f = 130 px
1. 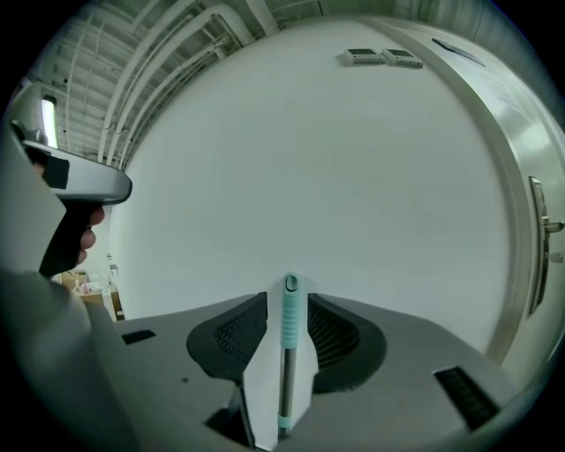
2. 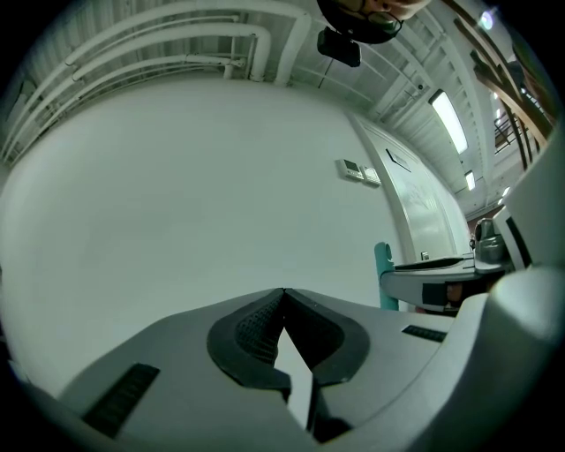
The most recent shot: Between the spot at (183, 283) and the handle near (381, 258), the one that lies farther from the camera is the spot at (183, 283).
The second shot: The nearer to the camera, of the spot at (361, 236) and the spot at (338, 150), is the spot at (361, 236).
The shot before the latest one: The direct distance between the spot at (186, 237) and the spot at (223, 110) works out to 36 centimeters.
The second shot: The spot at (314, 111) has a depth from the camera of 60 centimeters.
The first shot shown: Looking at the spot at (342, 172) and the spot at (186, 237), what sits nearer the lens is the spot at (342, 172).
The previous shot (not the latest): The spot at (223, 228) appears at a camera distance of 22 centimeters.
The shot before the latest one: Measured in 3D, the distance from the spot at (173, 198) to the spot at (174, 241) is 11 centimeters.
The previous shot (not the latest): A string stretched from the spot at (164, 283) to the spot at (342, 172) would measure 45 centimeters.
